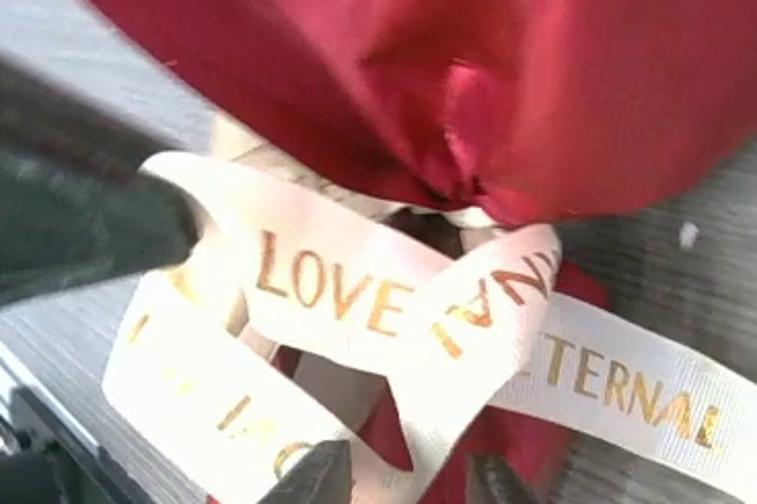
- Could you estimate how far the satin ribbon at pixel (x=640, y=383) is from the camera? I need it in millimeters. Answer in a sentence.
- By my estimate, the satin ribbon at pixel (x=640, y=383) is 166 mm from the camera.
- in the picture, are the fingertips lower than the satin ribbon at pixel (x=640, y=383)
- Yes.
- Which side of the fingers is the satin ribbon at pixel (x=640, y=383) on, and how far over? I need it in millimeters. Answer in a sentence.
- The side offset from the fingertips to the satin ribbon at pixel (x=640, y=383) works out to 48 mm right.
